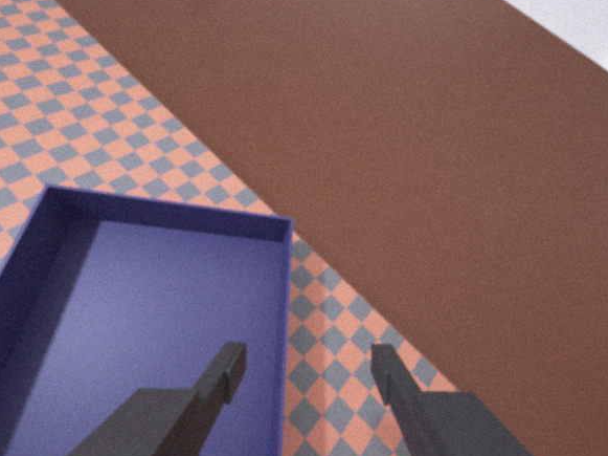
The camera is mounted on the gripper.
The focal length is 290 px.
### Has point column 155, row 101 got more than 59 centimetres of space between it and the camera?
No.

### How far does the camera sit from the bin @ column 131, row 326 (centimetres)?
That's 26.7 centimetres.

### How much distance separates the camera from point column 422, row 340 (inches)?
About 43.6 inches from the camera.

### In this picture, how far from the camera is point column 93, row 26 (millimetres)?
Roughly 1545 millimetres.

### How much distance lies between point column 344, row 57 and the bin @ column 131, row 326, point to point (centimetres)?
That's roughly 209.8 centimetres.

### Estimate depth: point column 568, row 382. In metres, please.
Around 1.153 metres.

